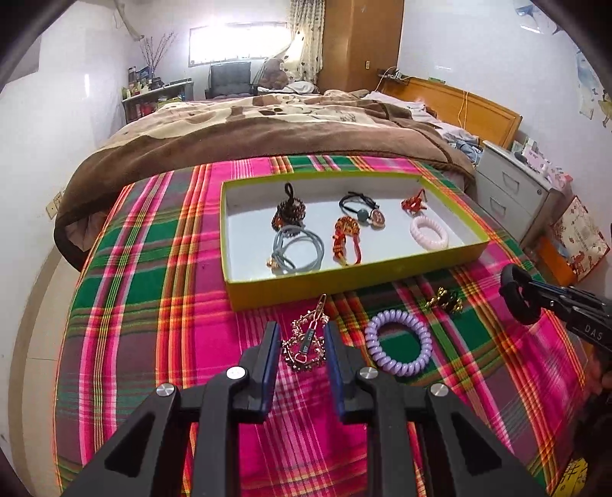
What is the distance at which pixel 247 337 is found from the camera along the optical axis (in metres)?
0.153

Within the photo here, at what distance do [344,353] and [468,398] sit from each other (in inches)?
5.04

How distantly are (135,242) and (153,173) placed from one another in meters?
0.445

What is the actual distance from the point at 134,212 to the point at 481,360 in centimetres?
40.8

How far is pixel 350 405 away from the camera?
67 mm

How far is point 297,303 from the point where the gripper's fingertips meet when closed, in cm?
4.6

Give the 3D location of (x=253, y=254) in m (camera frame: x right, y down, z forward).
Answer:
(-0.045, -0.012, 0.208)

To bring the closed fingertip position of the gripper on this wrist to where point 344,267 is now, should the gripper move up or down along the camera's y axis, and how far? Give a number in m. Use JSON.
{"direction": "up", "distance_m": 0.035}

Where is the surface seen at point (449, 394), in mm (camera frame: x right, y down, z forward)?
(50, 43, 60)

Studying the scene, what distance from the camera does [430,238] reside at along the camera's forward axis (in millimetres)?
245

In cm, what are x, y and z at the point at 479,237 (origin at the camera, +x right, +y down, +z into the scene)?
(21.1, -3.6, 22.3)

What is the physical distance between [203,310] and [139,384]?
0.076 metres

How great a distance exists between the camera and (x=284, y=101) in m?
1.132

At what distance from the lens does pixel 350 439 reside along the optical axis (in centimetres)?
11.0

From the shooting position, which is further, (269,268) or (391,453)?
(269,268)

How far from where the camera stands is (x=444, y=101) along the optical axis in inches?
46.00

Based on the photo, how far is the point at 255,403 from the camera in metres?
0.067

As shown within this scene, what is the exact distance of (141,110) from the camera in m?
1.603

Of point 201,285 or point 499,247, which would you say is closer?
point 201,285

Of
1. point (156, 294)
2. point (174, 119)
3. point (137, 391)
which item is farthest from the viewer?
point (174, 119)

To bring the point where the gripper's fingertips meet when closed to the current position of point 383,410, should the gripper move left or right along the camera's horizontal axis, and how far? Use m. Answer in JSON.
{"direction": "right", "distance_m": 0.024}

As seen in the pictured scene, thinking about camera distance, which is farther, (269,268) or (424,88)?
(424,88)

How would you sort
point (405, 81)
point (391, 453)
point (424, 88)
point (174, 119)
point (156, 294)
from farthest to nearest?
point (405, 81), point (424, 88), point (174, 119), point (156, 294), point (391, 453)

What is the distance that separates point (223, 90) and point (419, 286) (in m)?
2.726

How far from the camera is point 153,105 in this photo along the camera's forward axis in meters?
1.632

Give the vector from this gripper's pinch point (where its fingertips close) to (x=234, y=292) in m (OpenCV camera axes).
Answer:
(-0.045, -0.018, 0.019)

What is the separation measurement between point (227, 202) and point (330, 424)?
23.7 cm
